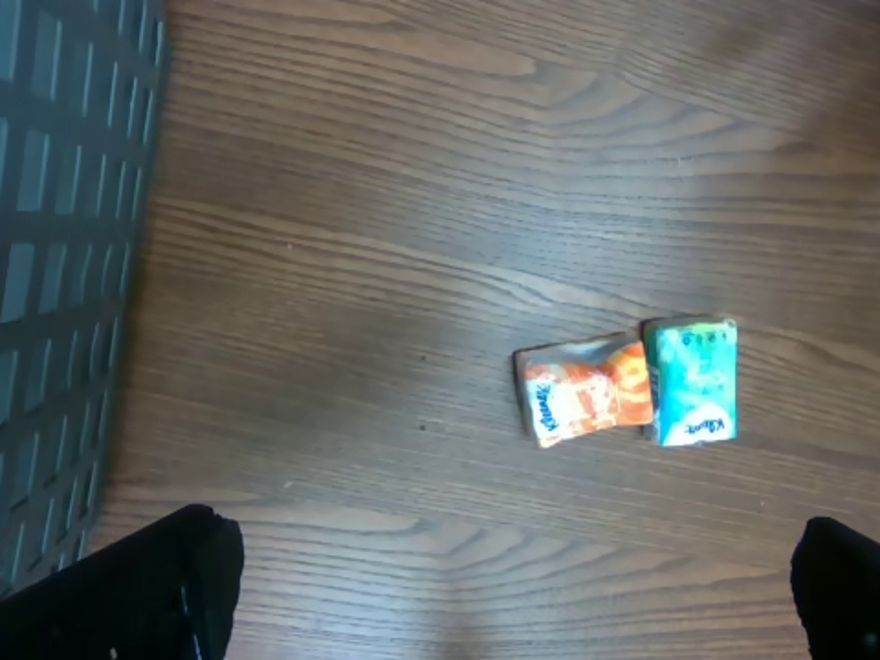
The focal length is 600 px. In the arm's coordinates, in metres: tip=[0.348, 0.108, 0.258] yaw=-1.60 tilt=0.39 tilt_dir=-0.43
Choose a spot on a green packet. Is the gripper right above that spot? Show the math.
Green packet: at (688, 341)
Going straight down, the gripper lands at: (439, 343)
Error right in the picture: about 0.143 m
Error up in the picture: about 0.003 m
Picture right, in the arm's axes = (cos(yaw), sin(yaw)) = (cos(-1.60), sin(-1.60)) = (-0.029, -1.000)
Picture up, in the arm's axes = (-sin(yaw), cos(yaw)) = (1.000, -0.029)
Move = error right * picture right + error up * picture up = 0.143 * (-0.029, -1.000) + 0.003 * (1.000, -0.029) = (-0.001, -0.143) m
Goal = tip + move = (0.348, 0.108) + (-0.001, -0.143) = (0.347, -0.035) m
Length of the move = sqrt((-0.001)^2 + (-0.143)^2) = 0.143 m
Lined up (within 0.02 m)? 0.143 >= 0.02, so no
